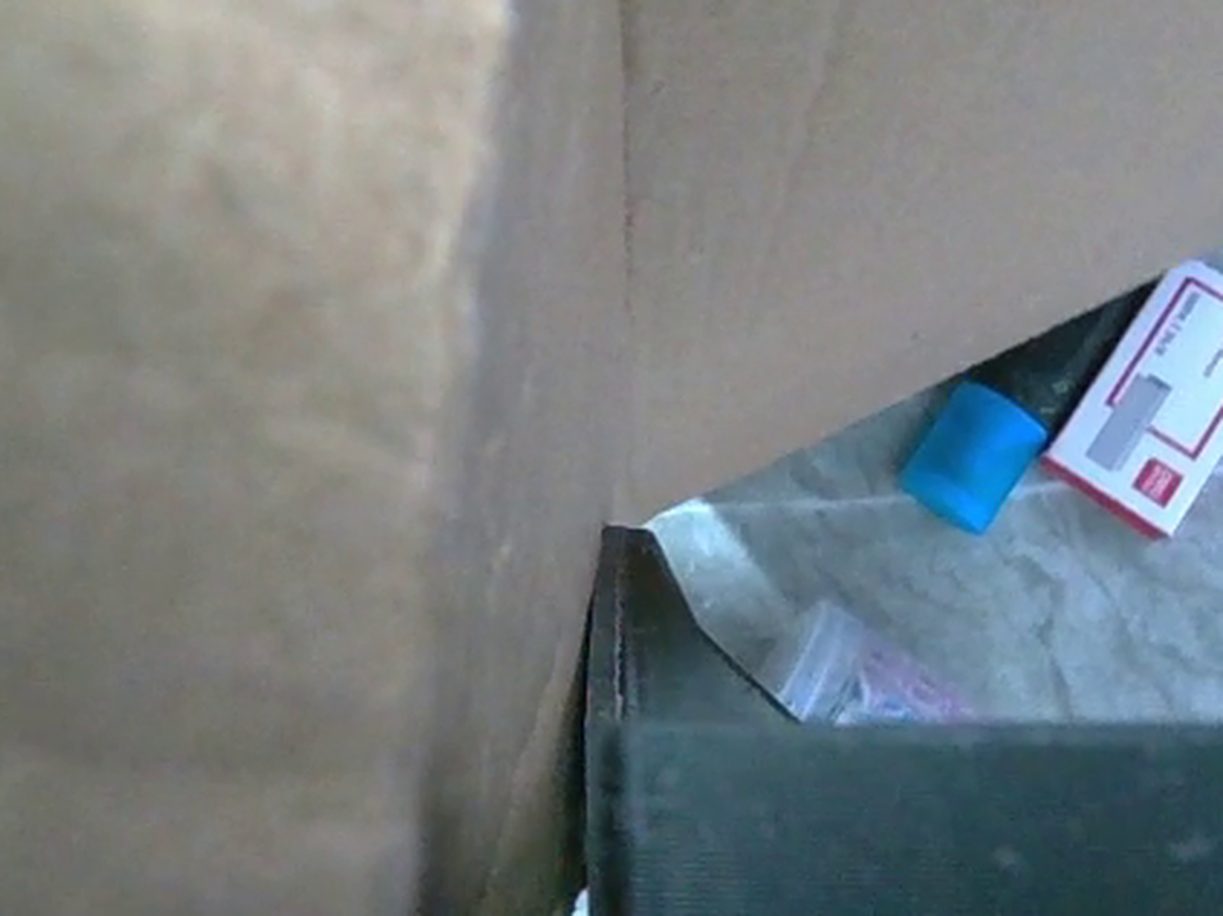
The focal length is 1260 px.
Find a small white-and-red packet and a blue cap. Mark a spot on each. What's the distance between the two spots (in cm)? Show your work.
Small white-and-red packet: pixel (1157, 420), depth ≈ 32.4 cm
Blue cap: pixel (987, 437), depth ≈ 32.4 cm
Gap in the image plane ≈ 4.4 cm
Depth gap = 32.4 − 32.4 = 0.0 cm
Total distance = √(gap in the image plane² + depth gap²) = √(4.4² + 0.0²) = 4.4 cm
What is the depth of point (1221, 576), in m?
0.328
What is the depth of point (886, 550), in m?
0.335
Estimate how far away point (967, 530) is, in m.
0.328
